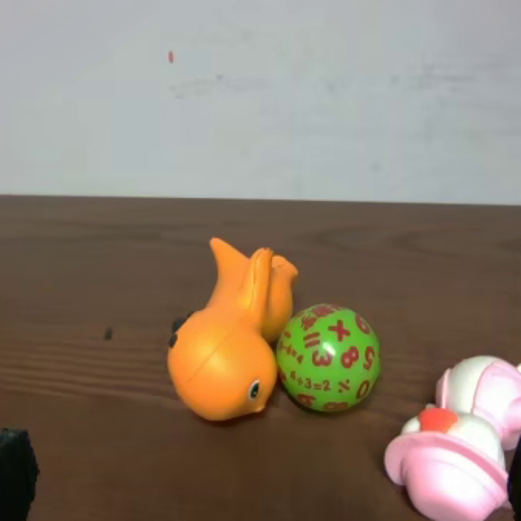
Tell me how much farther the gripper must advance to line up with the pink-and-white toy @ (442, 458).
Around 0.11 metres to go.
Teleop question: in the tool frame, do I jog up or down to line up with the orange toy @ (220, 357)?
Move down.
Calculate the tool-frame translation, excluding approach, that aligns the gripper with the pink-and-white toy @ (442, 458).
Go 0.09 metres right and 0.11 metres down.
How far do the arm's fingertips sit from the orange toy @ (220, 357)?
0.20 metres in a straight line.
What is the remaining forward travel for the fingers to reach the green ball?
0.18 metres in the pointing direction.
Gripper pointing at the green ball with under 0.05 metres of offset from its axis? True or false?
False.
